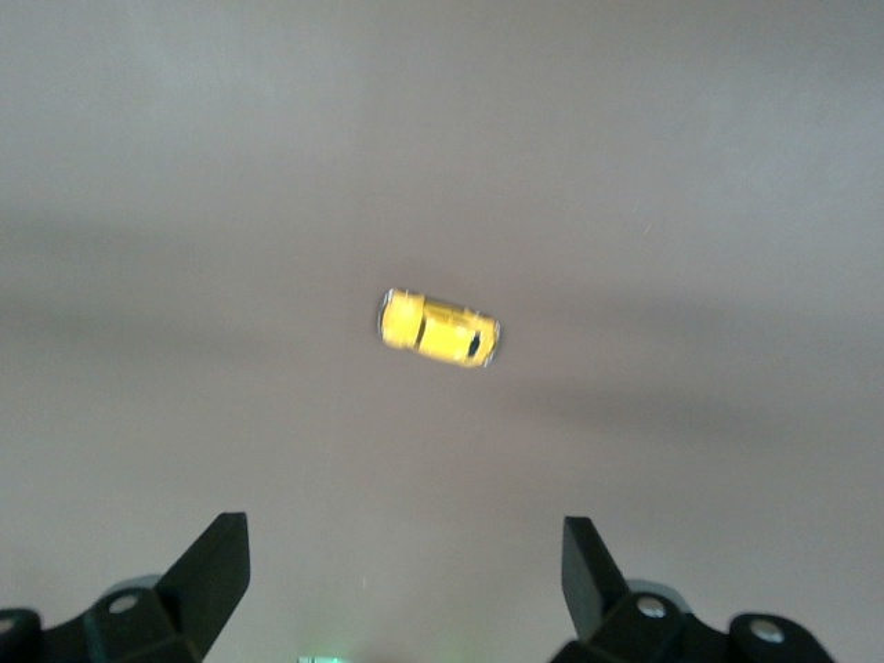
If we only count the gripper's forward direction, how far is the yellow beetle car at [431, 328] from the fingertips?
Estimated 315 mm.
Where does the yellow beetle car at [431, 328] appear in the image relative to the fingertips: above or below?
The yellow beetle car at [431, 328] appears above the fingertips in the image.
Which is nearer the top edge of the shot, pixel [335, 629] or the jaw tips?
The jaw tips are nearer the top of the shot than pixel [335, 629].
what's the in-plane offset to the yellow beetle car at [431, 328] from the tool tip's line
It needs 2 mm to the right and 29 mm up.
